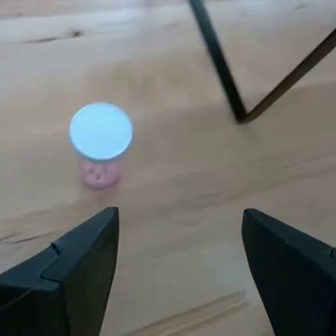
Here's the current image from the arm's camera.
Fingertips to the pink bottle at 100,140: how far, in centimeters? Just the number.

4.9

